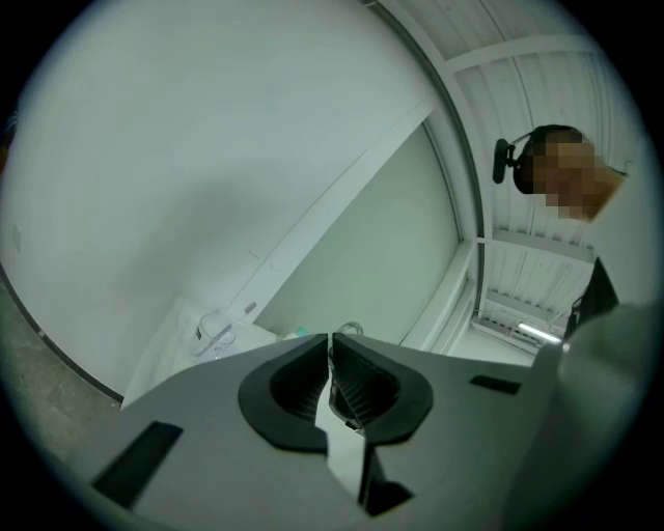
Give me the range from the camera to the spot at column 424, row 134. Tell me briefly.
90.9 cm.

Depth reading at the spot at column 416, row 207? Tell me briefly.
It's roughly 100.9 cm from the lens.

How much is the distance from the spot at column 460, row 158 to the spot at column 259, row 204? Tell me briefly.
154.0 cm

